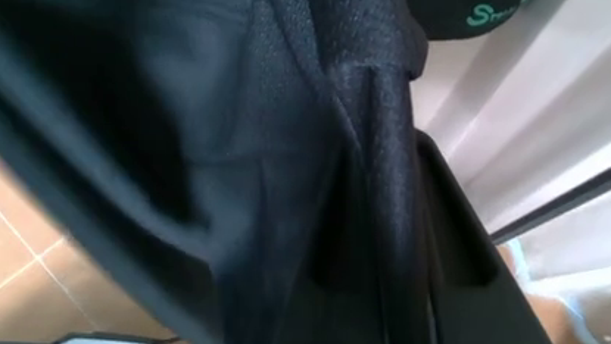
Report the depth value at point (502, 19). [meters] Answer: 0.636 meters.
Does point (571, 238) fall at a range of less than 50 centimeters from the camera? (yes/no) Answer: No.
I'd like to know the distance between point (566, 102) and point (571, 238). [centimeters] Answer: 43.4 centimeters.
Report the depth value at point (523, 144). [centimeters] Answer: 95.1 centimeters.
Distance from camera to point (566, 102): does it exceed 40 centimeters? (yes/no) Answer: Yes.
